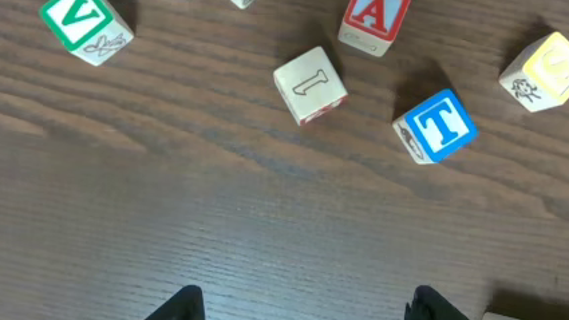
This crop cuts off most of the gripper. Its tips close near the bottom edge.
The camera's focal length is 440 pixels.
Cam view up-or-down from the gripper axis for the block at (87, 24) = up
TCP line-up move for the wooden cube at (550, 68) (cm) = right 13; up 1
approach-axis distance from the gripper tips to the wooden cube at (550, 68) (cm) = 16
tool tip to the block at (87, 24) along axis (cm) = 17
